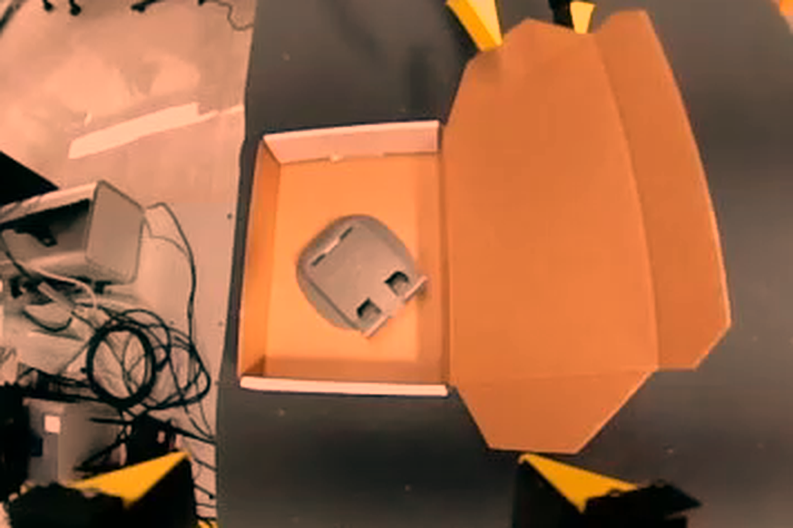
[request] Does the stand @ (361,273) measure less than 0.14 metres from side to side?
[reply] Yes
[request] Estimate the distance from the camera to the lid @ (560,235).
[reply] 0.234 metres
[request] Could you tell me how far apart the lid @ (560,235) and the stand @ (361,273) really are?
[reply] 0.151 metres
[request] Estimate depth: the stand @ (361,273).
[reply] 0.342 metres
